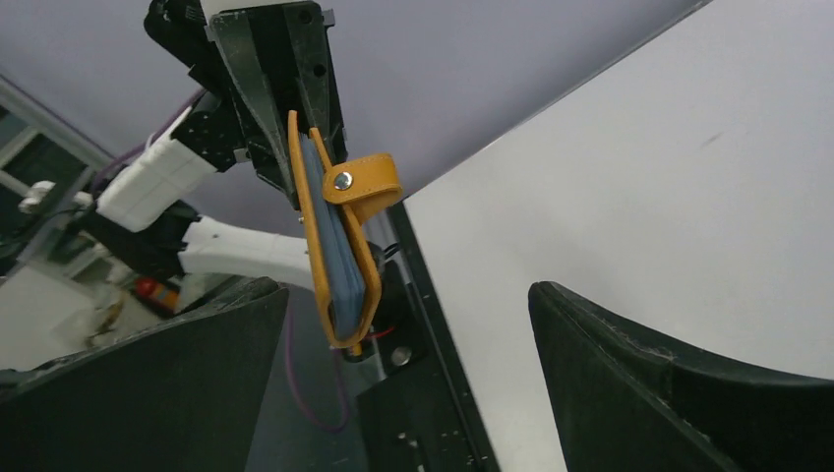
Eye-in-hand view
Say whether the arm needs to shift left or right to align with the card holder seen at x=360, y=182.
From what I can see, left.
What's the distance to the card holder seen at x=360, y=182 from the camera position? No need to be exact.
Approximately 20cm.
